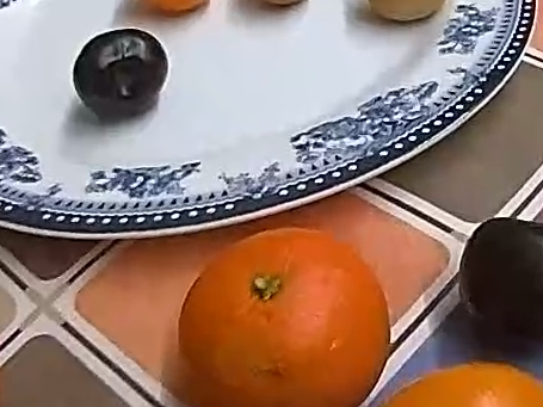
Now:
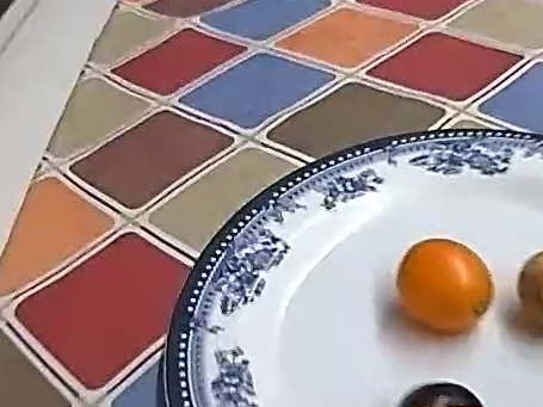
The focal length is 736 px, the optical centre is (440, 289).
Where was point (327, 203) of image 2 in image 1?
out of view
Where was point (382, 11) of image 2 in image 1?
out of view
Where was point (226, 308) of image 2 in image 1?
out of view
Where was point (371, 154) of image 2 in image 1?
out of view
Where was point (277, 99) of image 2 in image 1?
out of view
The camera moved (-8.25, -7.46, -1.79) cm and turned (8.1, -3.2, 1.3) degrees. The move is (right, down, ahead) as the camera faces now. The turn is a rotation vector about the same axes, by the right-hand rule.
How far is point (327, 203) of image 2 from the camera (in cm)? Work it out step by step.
In image 1: out of view, so can't triangulate
Estimated depth ≈ 30.5 cm
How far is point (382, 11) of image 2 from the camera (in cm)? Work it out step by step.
In image 1: out of view, so can't triangulate
Estimated depth ≈ 46.2 cm
